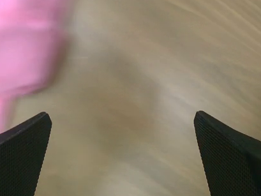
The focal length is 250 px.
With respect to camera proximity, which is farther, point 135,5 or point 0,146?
point 135,5

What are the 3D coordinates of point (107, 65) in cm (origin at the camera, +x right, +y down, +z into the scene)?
(-2.4, -3.4, 26.6)

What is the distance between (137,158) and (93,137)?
5.1 centimetres

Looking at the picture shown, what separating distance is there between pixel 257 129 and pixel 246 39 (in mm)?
97

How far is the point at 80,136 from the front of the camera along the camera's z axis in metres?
0.272

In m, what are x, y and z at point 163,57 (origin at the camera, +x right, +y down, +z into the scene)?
(0.035, -0.043, 0.265)

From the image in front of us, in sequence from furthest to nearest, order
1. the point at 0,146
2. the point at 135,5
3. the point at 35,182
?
the point at 135,5, the point at 35,182, the point at 0,146

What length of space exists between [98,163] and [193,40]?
0.164 m

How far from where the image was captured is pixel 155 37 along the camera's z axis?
0.263 m

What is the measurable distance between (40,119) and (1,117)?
16.3 centimetres

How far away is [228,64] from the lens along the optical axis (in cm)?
26.5

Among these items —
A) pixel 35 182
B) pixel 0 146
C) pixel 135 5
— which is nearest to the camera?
pixel 0 146

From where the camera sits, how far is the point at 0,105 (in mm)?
269

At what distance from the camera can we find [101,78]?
0.875 ft

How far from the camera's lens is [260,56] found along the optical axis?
0.265 m

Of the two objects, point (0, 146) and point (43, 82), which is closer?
point (0, 146)

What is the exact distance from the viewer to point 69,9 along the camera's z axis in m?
0.261

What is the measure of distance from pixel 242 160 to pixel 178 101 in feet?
0.595

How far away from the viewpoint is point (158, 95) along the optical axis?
268 millimetres

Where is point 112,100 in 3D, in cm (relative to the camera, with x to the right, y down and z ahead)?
(-2.0, 0.2, 26.8)

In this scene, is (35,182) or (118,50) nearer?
(35,182)

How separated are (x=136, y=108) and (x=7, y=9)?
172 millimetres

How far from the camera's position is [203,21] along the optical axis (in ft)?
0.859
